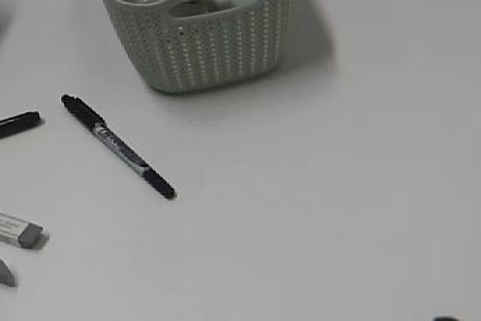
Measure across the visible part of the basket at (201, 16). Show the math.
Actual span ≈ 13.2 cm
Edge pixels: (111, 20), (290, 20)
Span in pixels = 290 - 111 = 179 px
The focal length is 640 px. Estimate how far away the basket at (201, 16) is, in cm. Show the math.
Depth = focal length × actual span / span in pixels = 640 × 13.2 / 179 = 47.2 cm
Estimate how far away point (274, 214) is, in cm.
43.9
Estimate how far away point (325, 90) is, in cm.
51.0
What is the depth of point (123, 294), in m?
0.408
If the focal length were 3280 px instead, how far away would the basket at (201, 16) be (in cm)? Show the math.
Depth = focal length × actual span / span in pixels = 3280 × 13.2 / 179 = 241.9 cm
